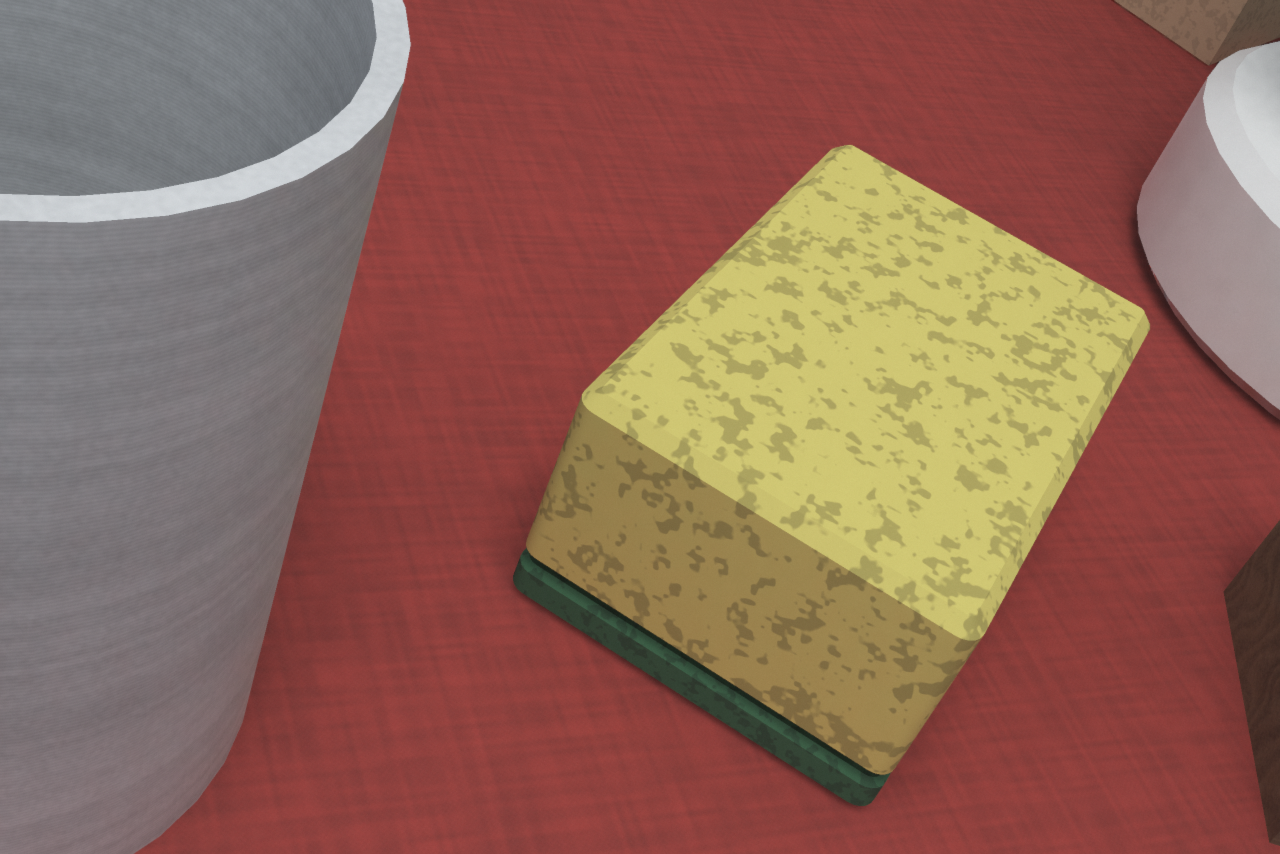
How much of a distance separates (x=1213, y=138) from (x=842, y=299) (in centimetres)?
12.3

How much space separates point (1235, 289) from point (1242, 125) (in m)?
0.032

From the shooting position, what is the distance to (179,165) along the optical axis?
19.3 cm

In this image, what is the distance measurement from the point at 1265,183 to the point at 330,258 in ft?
0.722

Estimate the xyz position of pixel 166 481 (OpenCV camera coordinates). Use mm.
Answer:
(-40, 5, 149)

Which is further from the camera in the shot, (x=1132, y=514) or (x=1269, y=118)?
(x=1269, y=118)

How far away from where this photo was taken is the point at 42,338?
13.1 centimetres

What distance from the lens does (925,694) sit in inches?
8.32

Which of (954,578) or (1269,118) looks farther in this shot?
(1269,118)

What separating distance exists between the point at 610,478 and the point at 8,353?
0.098 metres

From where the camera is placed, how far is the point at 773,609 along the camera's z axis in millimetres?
216

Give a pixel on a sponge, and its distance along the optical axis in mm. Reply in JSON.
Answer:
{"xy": [829, 465], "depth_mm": 217}

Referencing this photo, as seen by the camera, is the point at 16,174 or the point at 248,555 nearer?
the point at 248,555

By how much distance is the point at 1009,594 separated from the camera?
267mm

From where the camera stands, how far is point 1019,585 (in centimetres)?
26.9

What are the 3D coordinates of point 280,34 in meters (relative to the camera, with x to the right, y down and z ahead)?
(-0.036, -0.039, 0.176)

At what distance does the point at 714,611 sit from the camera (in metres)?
0.221

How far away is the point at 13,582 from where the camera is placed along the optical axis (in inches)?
5.84
